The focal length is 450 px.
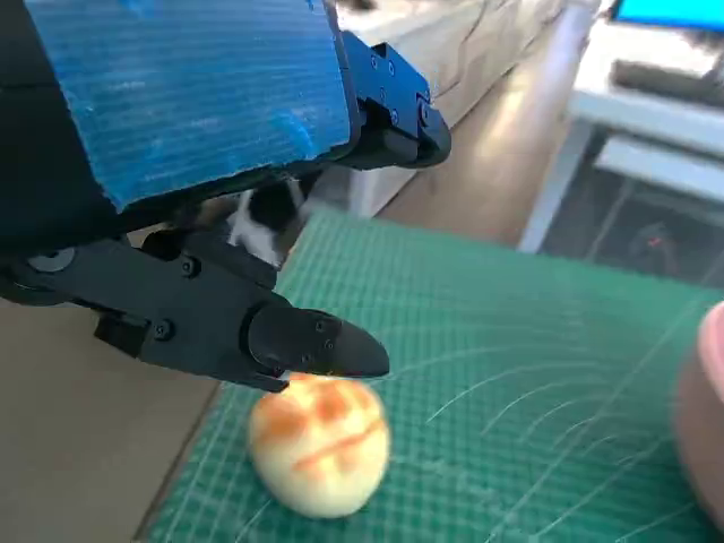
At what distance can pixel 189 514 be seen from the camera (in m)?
0.220

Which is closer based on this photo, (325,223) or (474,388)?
(474,388)

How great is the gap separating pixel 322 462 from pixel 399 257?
249 millimetres

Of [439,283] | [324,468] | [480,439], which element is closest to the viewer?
[324,468]

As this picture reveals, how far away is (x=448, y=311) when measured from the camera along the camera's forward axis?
1.229 ft

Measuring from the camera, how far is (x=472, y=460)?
270 mm

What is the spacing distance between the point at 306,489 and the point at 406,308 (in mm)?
192

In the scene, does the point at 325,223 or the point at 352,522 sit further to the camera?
the point at 325,223

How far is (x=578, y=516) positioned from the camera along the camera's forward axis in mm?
253

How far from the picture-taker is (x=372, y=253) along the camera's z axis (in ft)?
1.386

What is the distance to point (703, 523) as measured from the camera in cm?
25.9

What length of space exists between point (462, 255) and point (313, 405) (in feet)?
0.902

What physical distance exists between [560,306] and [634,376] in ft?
0.274

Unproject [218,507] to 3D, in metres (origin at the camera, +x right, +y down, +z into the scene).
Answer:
(-0.073, 0.119, 0.225)

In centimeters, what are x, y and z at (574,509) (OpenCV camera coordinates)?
(12.4, 13.7, 25.5)

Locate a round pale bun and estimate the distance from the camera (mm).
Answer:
(319, 445), 206 mm

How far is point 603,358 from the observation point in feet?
1.175

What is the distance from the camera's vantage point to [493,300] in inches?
15.60
